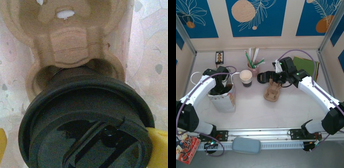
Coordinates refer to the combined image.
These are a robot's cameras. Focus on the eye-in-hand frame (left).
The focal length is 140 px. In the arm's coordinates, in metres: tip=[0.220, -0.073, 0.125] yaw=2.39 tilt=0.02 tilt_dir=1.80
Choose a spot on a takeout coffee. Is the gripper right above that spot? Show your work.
Takeout coffee: at (87, 119)
Going straight down, the gripper lands at: (72, 135)
Offset right in the image: about 0.008 m
Offset up in the image: about 0.027 m
Image right, in the arm's axes = (cos(yaw), sin(yaw)) = (cos(2.39), sin(2.39)) = (-0.731, 0.683)
Image up, in the arm's axes = (-sin(yaw), cos(yaw)) = (-0.683, -0.731)
Move = offset right * image right + offset up * image up = 0.008 * (-0.731, 0.683) + 0.027 * (-0.683, -0.731) = (-0.024, -0.014) m
New position = tip + move = (0.220, -0.073) + (-0.024, -0.014) = (0.196, -0.087) m
Length of the move = sqrt((-0.024)^2 + (-0.014)^2) = 0.028 m
Lined up (within 0.02 m)? 0.028 >= 0.02, so no
